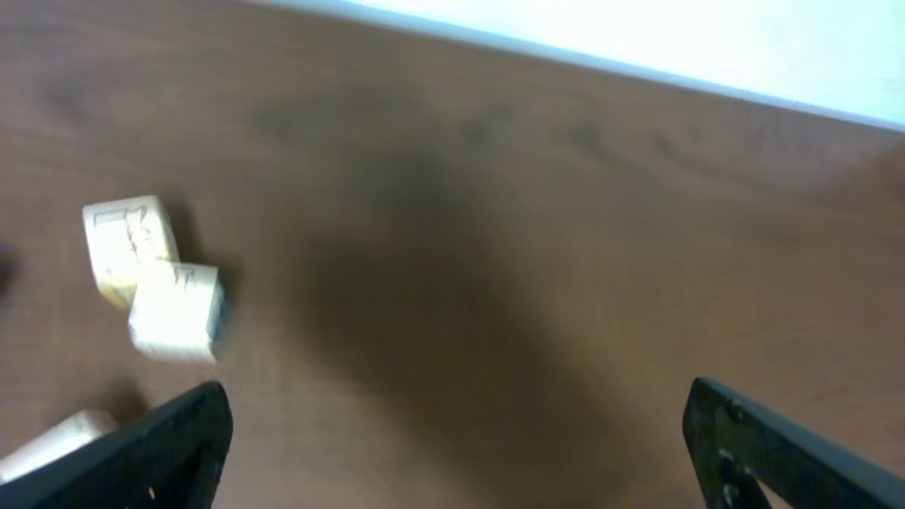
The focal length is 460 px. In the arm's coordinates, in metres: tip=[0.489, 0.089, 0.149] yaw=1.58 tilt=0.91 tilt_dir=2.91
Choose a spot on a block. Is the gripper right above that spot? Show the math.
Block: pixel (127, 224)
Where the gripper would land: (358, 449)
Error right in the image ≈ -0.116 m
Error up in the image ≈ 0.091 m
Image right, in the arm's axes = (cos(yaw), sin(yaw)) = (cos(1.58), sin(1.58)) = (-0.009, 1.000)
Image up, in the arm's axes = (-sin(yaw), cos(yaw)) = (-1.000, -0.009)
Move = error right × image right + error up × image up = -0.116 × (-0.009, 1.000) + 0.091 × (-1.000, -0.009) = (-0.090, -0.117) m
Goal = tip + move = (0.489, 0.089) + (-0.090, -0.117) = (0.399, -0.028) m
Distance to move = √((-0.090)² + (-0.117)²) = 0.148 m
Lined up (within 0.02 m)? 0.148 ≥ 0.02, so no
